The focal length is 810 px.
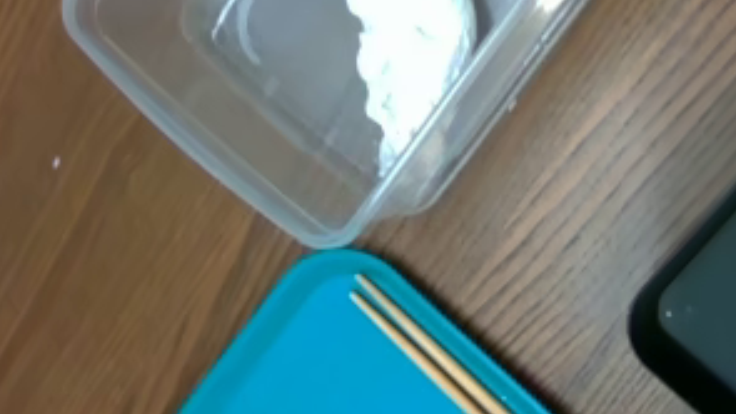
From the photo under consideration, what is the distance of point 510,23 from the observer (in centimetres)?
34.6

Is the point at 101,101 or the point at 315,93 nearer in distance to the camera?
the point at 315,93

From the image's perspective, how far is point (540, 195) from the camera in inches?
16.00

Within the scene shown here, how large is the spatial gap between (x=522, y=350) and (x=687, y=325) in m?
0.084

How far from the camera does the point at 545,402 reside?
410mm

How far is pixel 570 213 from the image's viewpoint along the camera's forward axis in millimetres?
401

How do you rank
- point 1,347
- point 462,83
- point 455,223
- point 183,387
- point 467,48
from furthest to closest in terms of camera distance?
point 1,347
point 183,387
point 455,223
point 467,48
point 462,83

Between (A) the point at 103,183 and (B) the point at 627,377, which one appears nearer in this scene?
(B) the point at 627,377

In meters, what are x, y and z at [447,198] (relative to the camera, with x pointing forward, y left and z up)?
(0.427, -0.043, 0.005)

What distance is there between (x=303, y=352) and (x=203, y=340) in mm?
68

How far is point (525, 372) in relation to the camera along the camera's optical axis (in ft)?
1.357

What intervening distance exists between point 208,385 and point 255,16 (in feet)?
0.693

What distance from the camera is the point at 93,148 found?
52.1cm

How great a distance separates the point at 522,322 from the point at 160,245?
226mm

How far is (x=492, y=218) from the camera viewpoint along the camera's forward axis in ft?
1.368

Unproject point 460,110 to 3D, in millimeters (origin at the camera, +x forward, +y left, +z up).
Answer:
(393, -46, 47)

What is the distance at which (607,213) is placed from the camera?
393 millimetres

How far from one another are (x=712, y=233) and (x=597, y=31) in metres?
0.113

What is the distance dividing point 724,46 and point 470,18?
0.398 feet

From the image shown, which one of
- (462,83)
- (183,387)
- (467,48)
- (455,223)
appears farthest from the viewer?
(183,387)

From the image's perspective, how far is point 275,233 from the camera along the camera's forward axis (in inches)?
18.55

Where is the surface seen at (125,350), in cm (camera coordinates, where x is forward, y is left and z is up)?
(51.8, 14.7, -8.9)

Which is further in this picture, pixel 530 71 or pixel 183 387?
pixel 183 387
